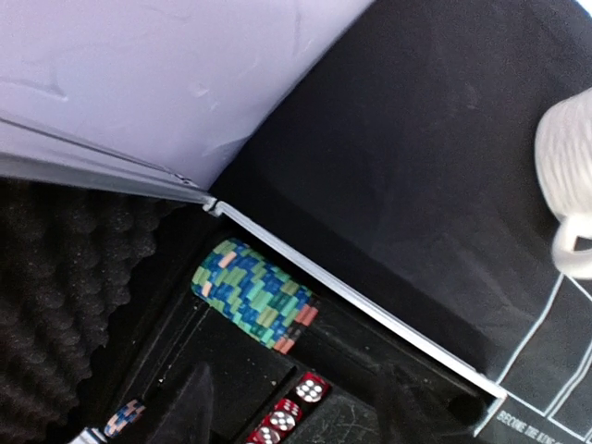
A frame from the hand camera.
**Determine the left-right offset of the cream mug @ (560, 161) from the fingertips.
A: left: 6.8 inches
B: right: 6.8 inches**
B

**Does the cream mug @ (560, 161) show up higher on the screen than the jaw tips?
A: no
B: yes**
B

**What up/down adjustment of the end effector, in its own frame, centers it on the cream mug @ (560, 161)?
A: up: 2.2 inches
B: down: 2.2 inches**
A

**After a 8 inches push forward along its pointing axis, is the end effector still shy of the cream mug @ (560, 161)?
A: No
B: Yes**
A

